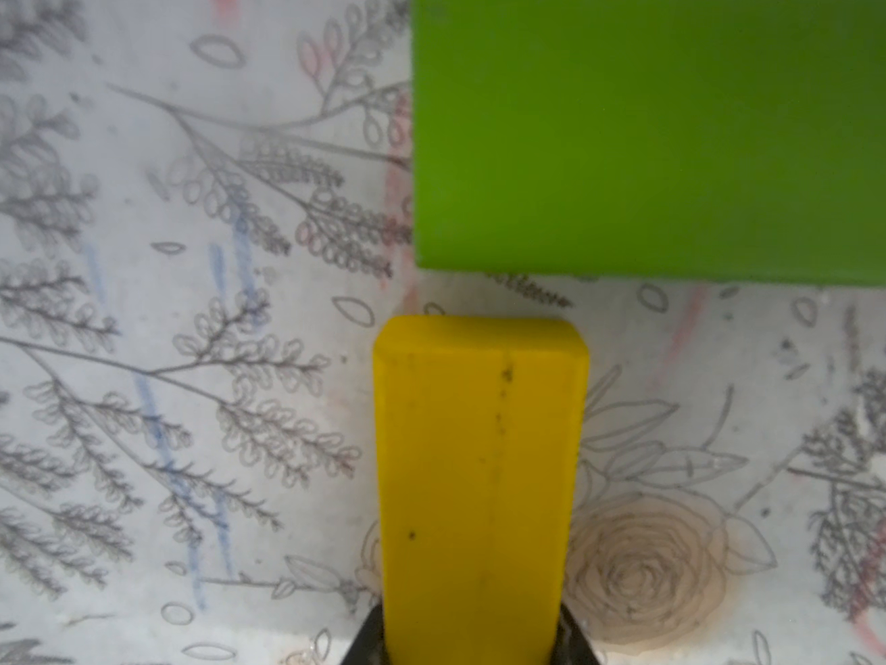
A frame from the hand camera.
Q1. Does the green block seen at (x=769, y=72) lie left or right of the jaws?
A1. Right, that's it.

